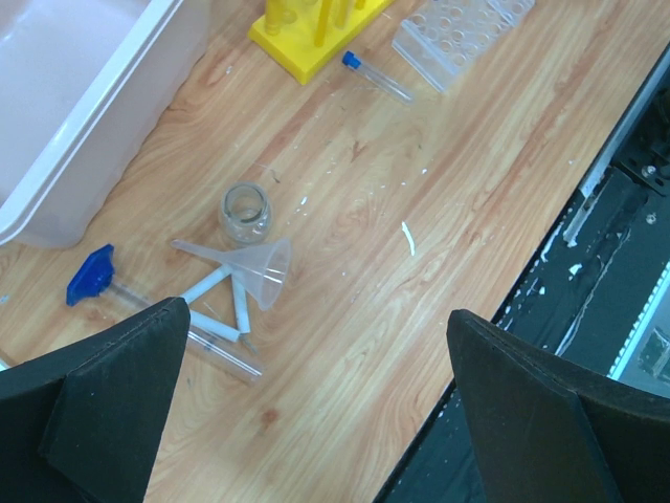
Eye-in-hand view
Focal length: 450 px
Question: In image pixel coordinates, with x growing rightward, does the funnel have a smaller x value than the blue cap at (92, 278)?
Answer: no

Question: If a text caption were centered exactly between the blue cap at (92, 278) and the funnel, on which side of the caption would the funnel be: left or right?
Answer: right

